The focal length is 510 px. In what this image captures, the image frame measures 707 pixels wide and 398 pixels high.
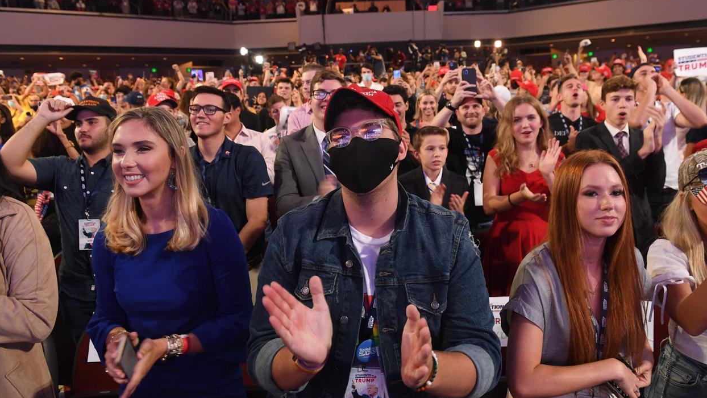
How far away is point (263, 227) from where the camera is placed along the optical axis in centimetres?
329

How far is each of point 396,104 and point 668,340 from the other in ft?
9.83

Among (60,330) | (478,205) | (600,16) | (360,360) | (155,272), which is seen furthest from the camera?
(600,16)

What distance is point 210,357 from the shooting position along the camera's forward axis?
1936mm

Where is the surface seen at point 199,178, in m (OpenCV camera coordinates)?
(-0.75, -0.10, 2.50)

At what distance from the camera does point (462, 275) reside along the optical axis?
5.00 feet

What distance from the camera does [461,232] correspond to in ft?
5.11

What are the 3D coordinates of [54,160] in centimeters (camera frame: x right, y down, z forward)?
(-183, -24, 313)

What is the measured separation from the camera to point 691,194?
2.10 meters

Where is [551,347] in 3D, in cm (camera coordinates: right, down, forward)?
(72, 54, 188)

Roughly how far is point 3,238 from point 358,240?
50.2 inches

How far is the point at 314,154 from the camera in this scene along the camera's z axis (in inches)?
133

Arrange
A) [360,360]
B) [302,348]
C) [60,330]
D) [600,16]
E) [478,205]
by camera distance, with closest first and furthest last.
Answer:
1. [302,348]
2. [360,360]
3. [60,330]
4. [478,205]
5. [600,16]

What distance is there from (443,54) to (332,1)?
9710 millimetres

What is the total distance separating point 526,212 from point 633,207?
32.5 inches

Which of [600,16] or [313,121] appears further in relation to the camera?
[600,16]

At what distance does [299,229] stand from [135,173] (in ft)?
2.49

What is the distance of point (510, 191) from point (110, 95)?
12112mm

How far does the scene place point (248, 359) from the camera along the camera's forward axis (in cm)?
156

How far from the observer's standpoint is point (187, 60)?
1038 inches

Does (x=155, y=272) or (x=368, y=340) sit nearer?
(x=368, y=340)

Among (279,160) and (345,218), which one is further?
(279,160)

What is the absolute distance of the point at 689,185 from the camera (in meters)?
2.12
